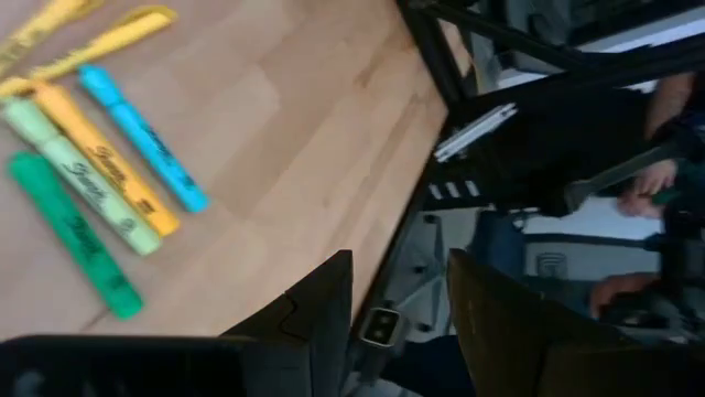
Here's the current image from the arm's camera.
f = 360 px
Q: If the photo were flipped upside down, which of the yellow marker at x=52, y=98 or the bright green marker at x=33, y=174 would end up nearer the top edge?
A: the bright green marker
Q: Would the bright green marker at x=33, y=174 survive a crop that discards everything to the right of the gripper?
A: yes
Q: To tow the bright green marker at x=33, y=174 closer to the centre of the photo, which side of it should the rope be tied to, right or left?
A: right
